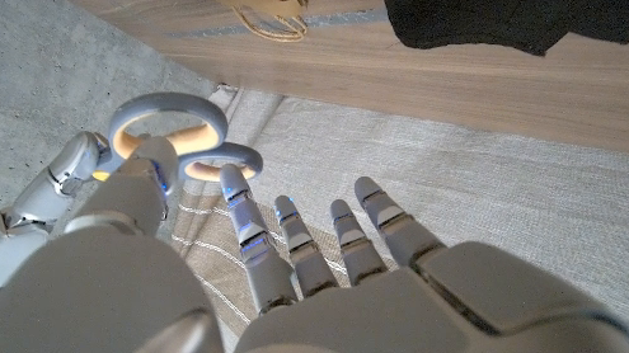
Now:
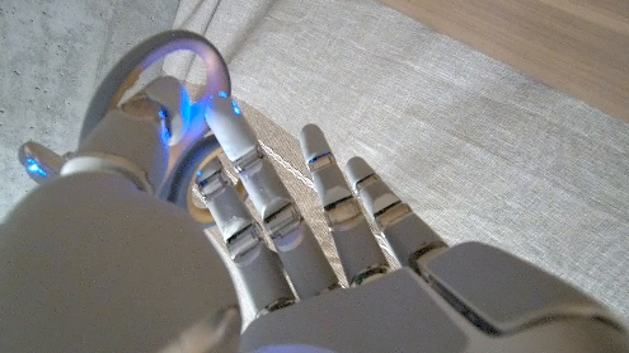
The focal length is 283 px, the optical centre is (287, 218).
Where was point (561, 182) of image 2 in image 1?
[528, 201]
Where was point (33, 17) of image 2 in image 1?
hidden
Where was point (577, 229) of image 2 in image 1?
[560, 239]
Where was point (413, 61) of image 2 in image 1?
[378, 138]
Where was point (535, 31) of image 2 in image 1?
[448, 91]
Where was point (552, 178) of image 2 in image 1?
[519, 200]
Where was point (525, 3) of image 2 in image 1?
[429, 74]
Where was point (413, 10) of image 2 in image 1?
[367, 103]
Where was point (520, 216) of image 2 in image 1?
[505, 240]
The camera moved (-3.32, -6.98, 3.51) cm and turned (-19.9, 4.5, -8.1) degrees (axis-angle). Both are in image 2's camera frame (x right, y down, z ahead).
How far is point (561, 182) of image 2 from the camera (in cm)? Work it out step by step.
Match in image 1: (528, 201)
Lens distortion: small
Corrected for the turn = (528, 201) rotated by (19.9, -4.5, 8.1) degrees = (512, 135)
Parallax in x = 512 - 561 = -49 px
Pixels from centre = 512 - 287 = 225 px
Depth = (focal length * move right - pixels from centre * move ahead) / parallax = (283 * (-3.32) - 225 * 3.51) / (-49) = (-939.56 - 789.75) / (-49) = -1729.31 / (-49) = 35.3 cm
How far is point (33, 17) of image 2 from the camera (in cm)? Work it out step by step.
Match in image 1: hidden, so can't triangulate
Depth by eye ~ 59.5 cm
